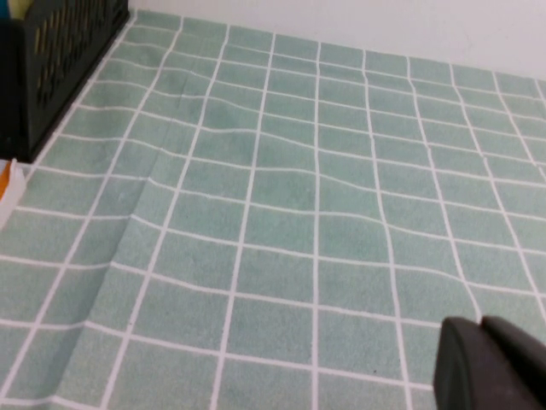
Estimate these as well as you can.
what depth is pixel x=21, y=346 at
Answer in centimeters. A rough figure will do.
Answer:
25 cm.
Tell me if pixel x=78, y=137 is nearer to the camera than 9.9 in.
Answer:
No.
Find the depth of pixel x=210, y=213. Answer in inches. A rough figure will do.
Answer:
13 in.
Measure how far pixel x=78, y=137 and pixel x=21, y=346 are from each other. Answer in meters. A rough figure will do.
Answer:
0.17 m.
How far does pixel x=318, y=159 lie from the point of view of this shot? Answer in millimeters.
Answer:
405 mm.
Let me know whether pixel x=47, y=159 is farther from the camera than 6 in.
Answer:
Yes.
